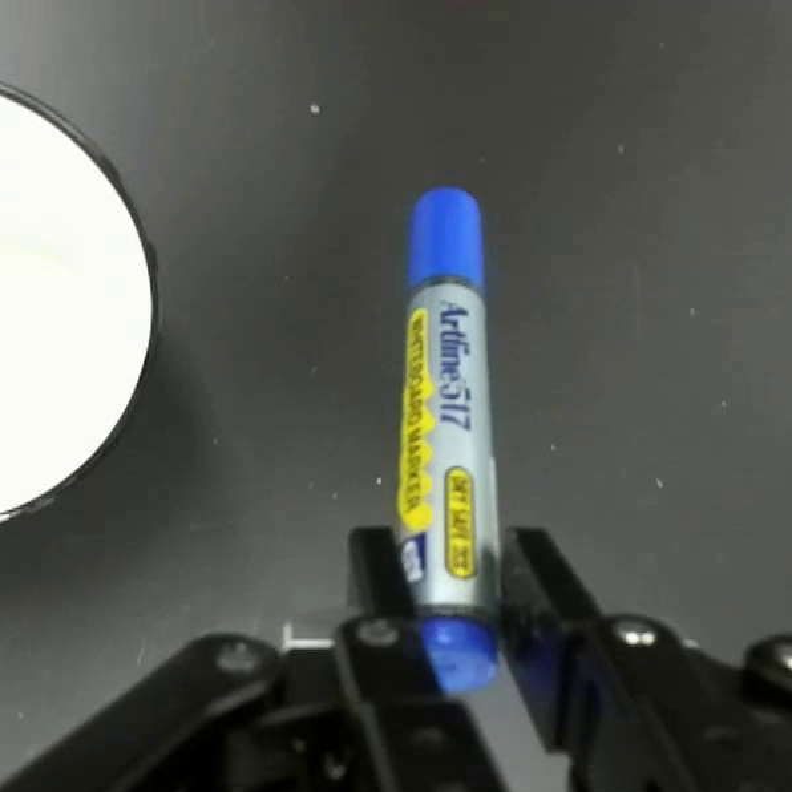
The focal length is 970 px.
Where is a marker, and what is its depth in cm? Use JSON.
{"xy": [449, 506], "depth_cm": 18.2}
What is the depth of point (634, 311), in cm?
31.5
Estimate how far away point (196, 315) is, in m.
0.292
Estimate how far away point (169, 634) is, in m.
0.295
